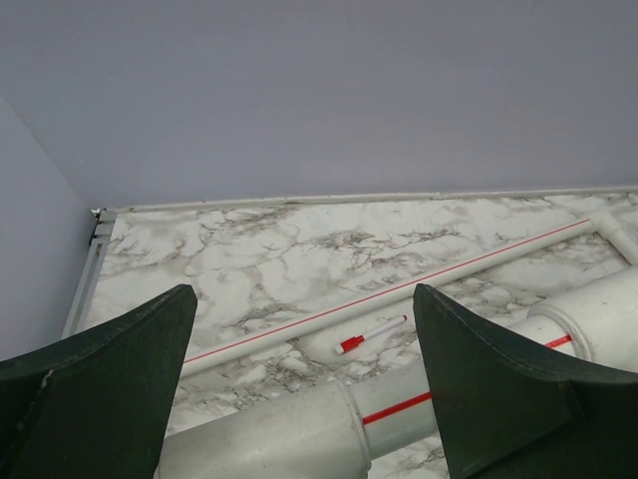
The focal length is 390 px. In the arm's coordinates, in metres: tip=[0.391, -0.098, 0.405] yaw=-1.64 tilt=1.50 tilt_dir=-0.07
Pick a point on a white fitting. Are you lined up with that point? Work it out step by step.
White fitting: pixel (596, 311)
Where the gripper would land, going straight down: (308, 449)
Gap right in the picture ≈ 0.111 m
Gap up in the picture ≈ -0.008 m (measured parallel to the ground, though from here the point appears above the landing spot)
Picture right, in the arm's axes = (cos(yaw), sin(yaw)) = (cos(-1.64), sin(-1.64)) = (-0.069, -0.998)
Picture up, in the arm's axes = (-sin(yaw), cos(yaw)) = (0.998, -0.069)
Move = gap right × picture right + gap up × picture up = 0.111 × (-0.069, -0.998) + (-0.008) × (0.998, -0.069) = (-0.016, -0.110) m
Goal = tip + move = (0.391, -0.098) + (-0.016, -0.110) = (0.375, -0.208) m
Distance to move = √((-0.016)² + (-0.110)²) = 0.111 m
Lined up (within 0.02 m)? 0.111 ≥ 0.02, so no
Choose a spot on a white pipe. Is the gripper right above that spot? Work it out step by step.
White pipe: pixel (262, 339)
Where the gripper would land, going straight down: (308, 449)
Gap right in the picture ≈ -0.064 m
Gap up in the picture ≈ 0.134 m
Picture right, in the arm's axes = (cos(yaw), sin(yaw)) = (cos(-1.64), sin(-1.64)) = (-0.069, -0.998)
Picture up, in the arm's axes = (-sin(yaw), cos(yaw)) = (0.998, -0.069)
Move = gap right × picture right + gap up × picture up = -0.064 × (-0.069, -0.998) + 0.134 × (0.998, -0.069) = (0.138, 0.055) m
Goal = tip + move = (0.391, -0.098) + (0.138, 0.055) = (0.529, -0.043) m
Distance to move = √(0.138² + 0.055²) = 0.149 m
Lined up (within 0.02 m)? 0.149 ≥ 0.02, so no
